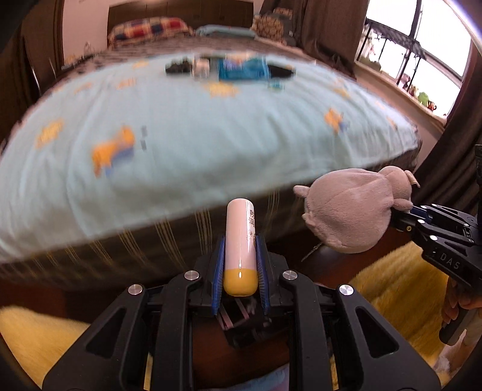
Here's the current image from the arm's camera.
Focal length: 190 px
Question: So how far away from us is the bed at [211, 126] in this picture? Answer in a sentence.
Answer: I'd estimate 7.3 inches.

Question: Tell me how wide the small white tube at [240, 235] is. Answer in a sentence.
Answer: I'd put it at 0.7 inches.

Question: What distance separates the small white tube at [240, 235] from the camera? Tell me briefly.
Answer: Roughly 4.2 inches.

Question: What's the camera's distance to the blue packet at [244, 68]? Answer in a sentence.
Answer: That's 10.6 inches.

